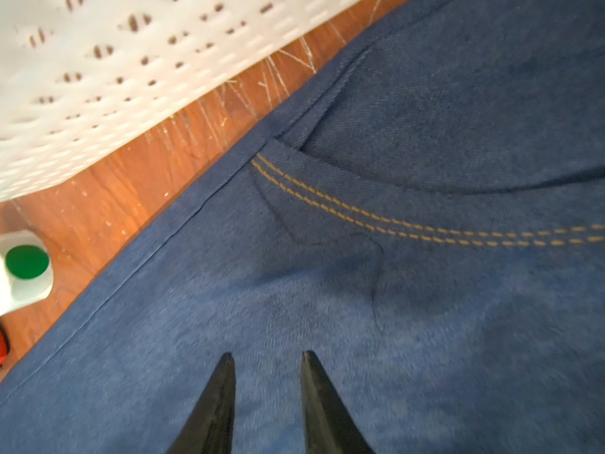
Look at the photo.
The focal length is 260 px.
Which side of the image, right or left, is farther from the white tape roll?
right
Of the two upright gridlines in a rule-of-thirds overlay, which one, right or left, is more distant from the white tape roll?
right
